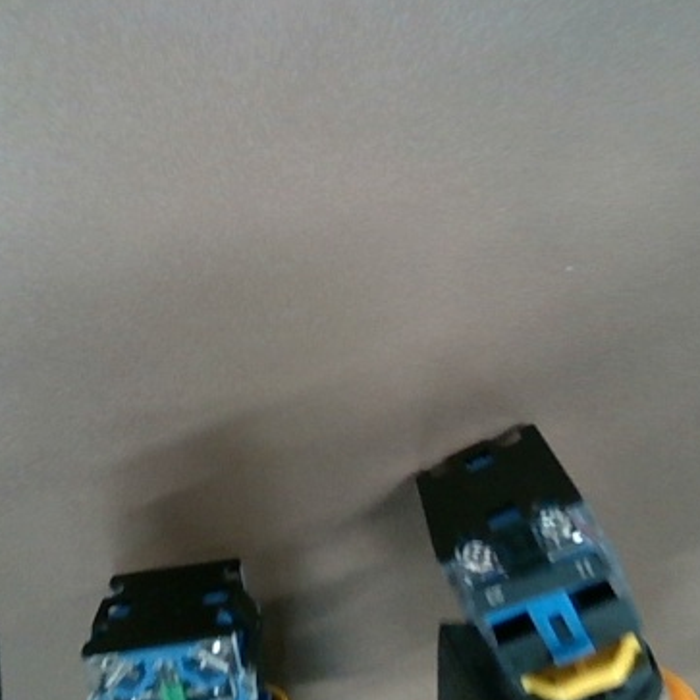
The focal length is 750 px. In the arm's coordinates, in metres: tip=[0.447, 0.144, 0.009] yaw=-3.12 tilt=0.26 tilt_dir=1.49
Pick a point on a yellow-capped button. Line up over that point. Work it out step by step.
Yellow-capped button: at (174, 695)
Going straight down, the gripper lands at: (223, 638)
Error right in the picture ≈ -0.010 m
Error up in the picture ≈ -0.007 m
Picture right, in the arm's axes = (cos(yaw), sin(yaw)) = (cos(-3.12), sin(-3.12)) = (-1.000, -0.022)
Picture up, in the arm's axes = (-sin(yaw), cos(yaw)) = (0.022, -1.000)
Move = error right · picture right + error up · picture up = -0.010 · (-1.000, -0.022) + (-0.007) · (0.022, -1.000) = (0.010, 0.007) m
Target = tip + move = (0.447, 0.144) + (0.010, 0.007) = (0.457, 0.151) m
Distance to move = √(0.010² + 0.007²) = 0.012 m
Lined up before the move (within 0.02 m)? 0.012 < 0.02, so yes
